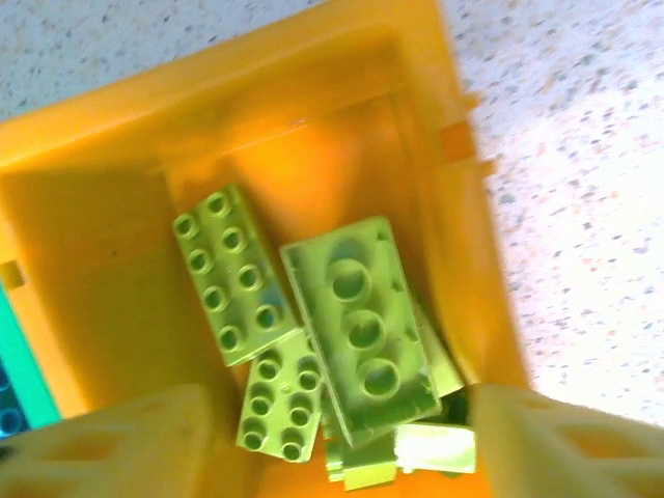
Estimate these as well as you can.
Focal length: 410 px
Estimate how far the spot at pixel (249, 19) lies from the spot at pixel (427, 106) in the physical scene. I need it in centimeters. Just the number.
11.0
Checking: how far is the spot at pixel (190, 153) from the spot at pixel (94, 141) in centimeters? Just the number.
5.9
what is distance of the spot at pixel (98, 90) to the camera
I need it in centimeters. Just the number.
9.0
How far would I have to move to get from the spot at pixel (95, 349) to the spot at pixel (448, 466) in a straight line in centimeters? Just the number.
12.4
From the camera, how far is the spot at pixel (95, 349) in centimeters? Just the number.
11.3
Out of the spot at pixel (448, 466) and the spot at pixel (94, 141), which is closer in?
spot at pixel (94, 141)
